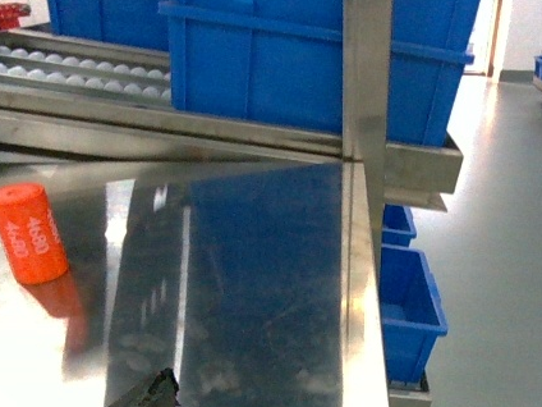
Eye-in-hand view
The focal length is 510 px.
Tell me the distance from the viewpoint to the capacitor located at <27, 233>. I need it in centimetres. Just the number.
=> 44.8
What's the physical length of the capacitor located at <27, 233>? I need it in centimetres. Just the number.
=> 9.3
